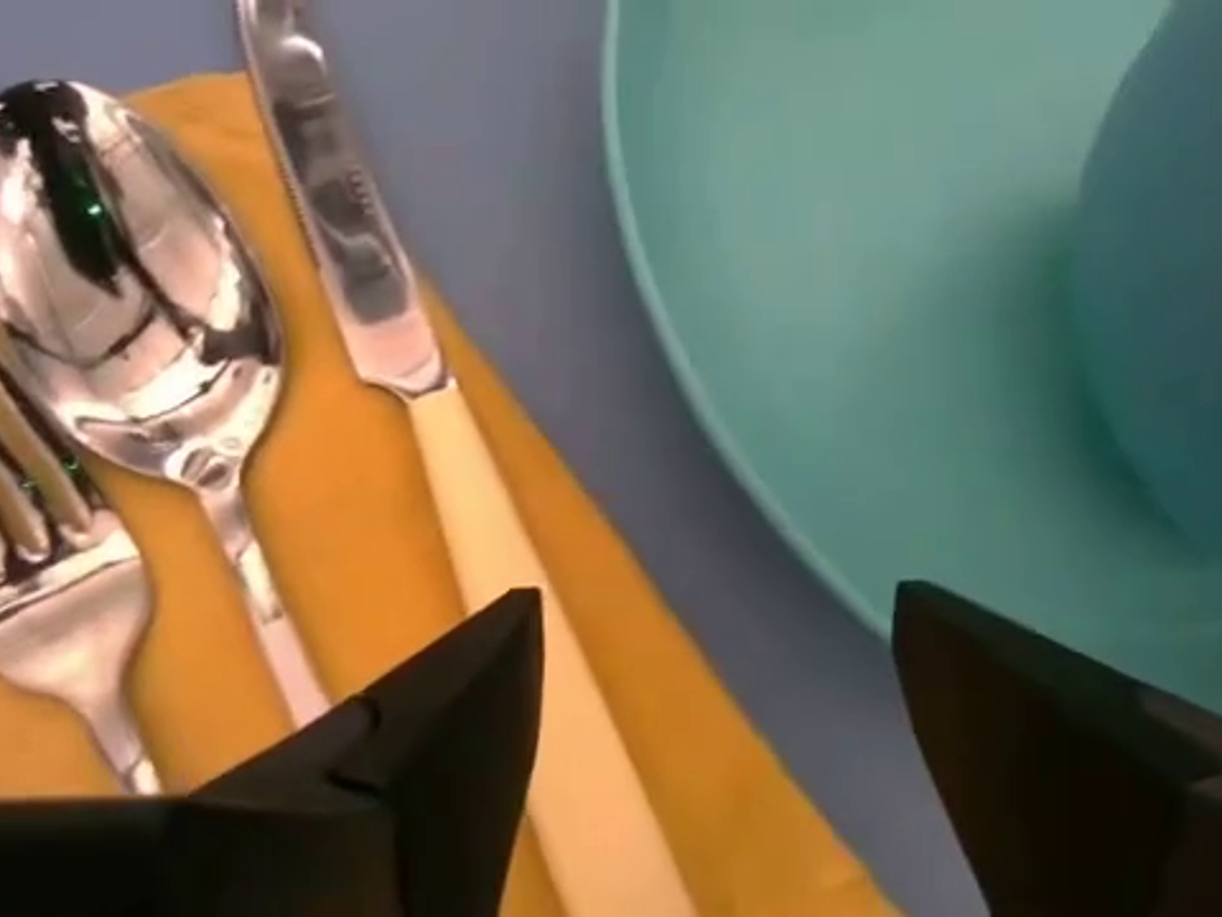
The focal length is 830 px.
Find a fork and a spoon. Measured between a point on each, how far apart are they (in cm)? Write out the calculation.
Fork: pixel (54, 599), depth ~ 12.4 cm
Spoon: pixel (115, 266), depth ~ 12.7 cm
Offset in the image plane ~ 5.2 cm
Depth offset = 12.7 - 12.4 = 0.3 cm
Straight-line distance = sqrt(offset in the image plane**2 + depth offset**2) = sqrt(5.2**2 + 0.3**2) = 5.2 cm
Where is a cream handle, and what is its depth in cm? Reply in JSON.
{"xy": [609, 854], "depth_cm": 12.8}
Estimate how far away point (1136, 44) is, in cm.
21.1
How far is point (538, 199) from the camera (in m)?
0.170
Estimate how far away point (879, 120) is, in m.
0.191
